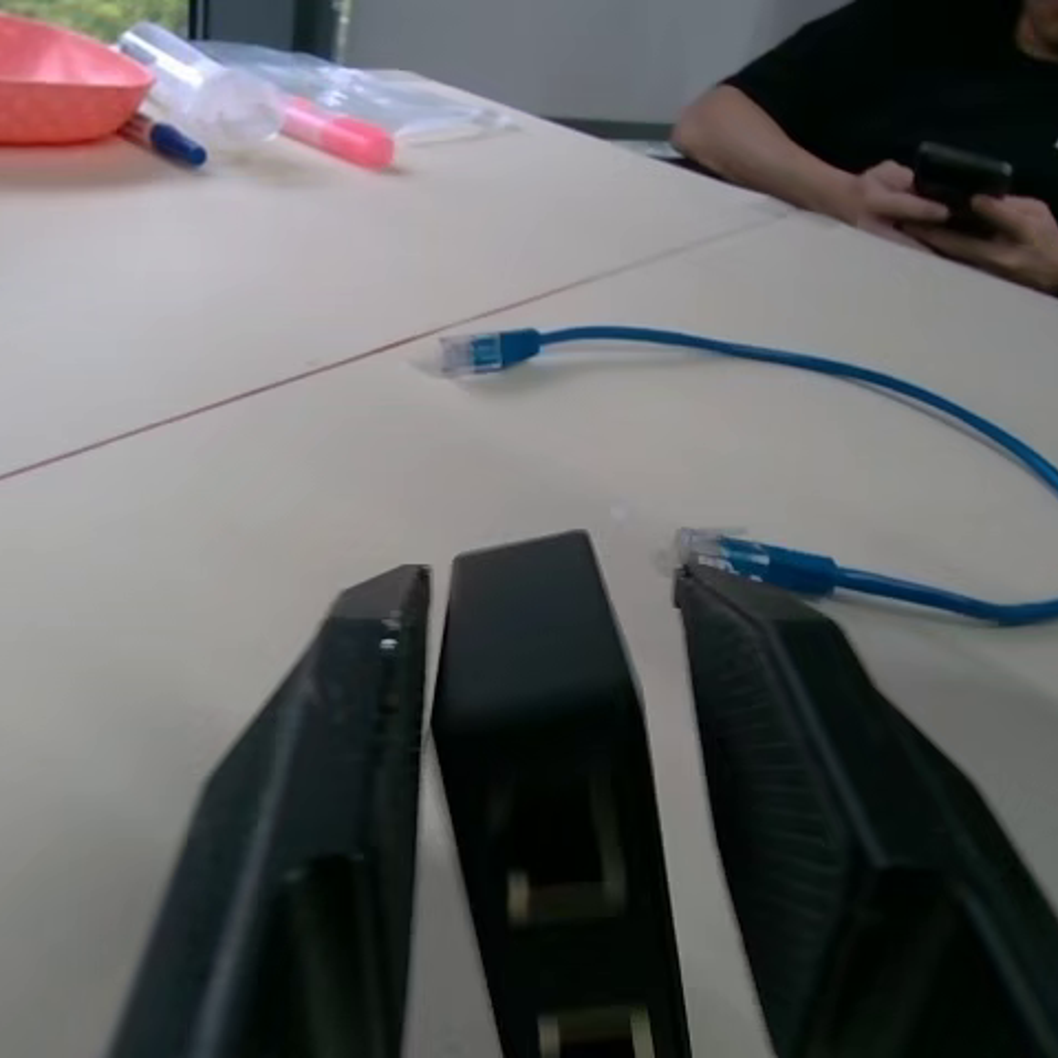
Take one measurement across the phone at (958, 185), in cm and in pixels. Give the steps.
True size ≈ 7.4 cm
Opposite edges: (947, 226), (967, 153)
Apparent size = √((967 − 947)² + (226 − 153)²) = 76 px
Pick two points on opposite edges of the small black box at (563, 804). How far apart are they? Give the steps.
True size ≈ 1.8 cm
Opposite edges: (452, 823), (656, 789)
Apparent size = √((656 − 452)² + (823 − 789)²) = 207 px
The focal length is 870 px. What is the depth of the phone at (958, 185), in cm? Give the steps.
Distance from the camera = focal length × true size ÷ apparent size = 870 × 7.4 ÷ 76 = 84.7 cm
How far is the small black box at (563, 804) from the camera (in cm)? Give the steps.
Distance from the camera = focal length × true size ÷ apparent size = 870 × 1.8 ÷ 207 = 7.6 cm
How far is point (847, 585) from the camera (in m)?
0.22
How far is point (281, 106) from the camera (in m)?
0.47
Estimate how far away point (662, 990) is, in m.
0.08
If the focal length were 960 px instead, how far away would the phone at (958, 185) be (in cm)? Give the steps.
Distance from the camera = focal length × true size ÷ apparent size = 960 × 7.4 ÷ 76 = 93.5 cm
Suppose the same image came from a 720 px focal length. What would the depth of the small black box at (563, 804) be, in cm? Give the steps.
Distance from the camera = focal length × true size ÷ apparent size = 720 × 1.8 ÷ 207 = 6.3 cm
